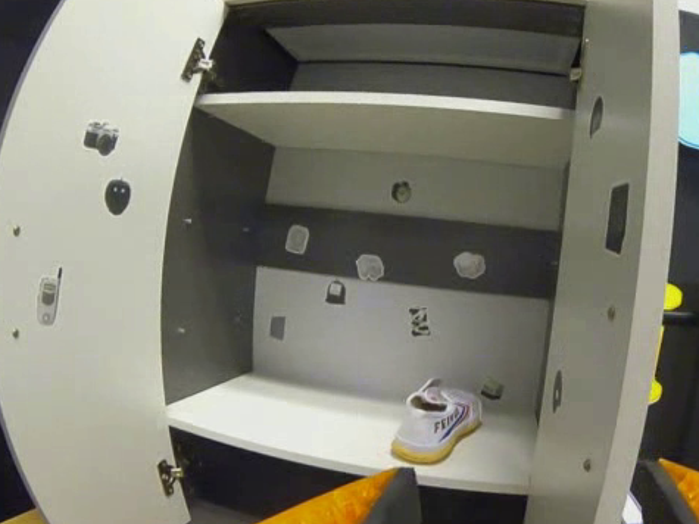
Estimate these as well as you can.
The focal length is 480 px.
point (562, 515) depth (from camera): 10.2 inches
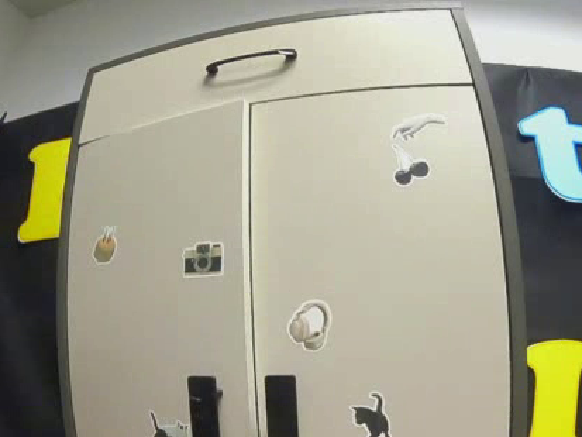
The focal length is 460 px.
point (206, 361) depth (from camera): 17.9 inches
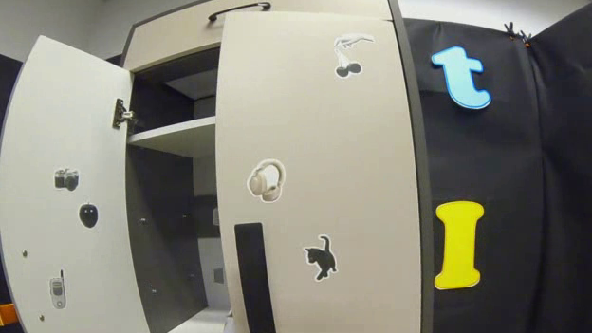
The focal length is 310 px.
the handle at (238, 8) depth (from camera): 19.2 inches
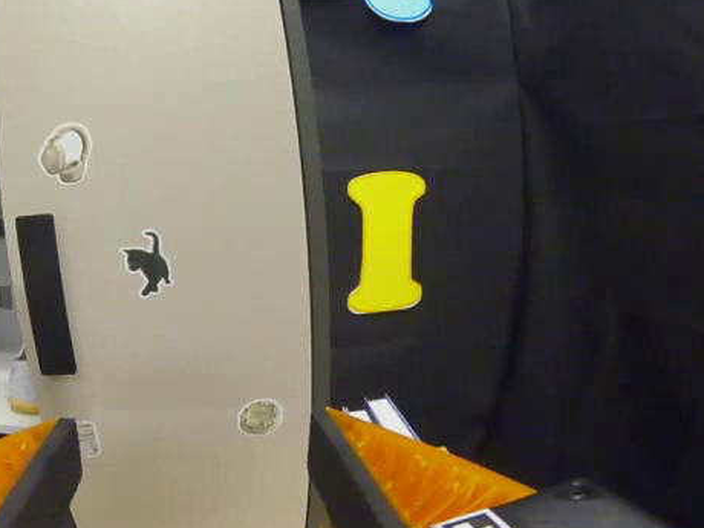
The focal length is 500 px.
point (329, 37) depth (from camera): 36.4 inches
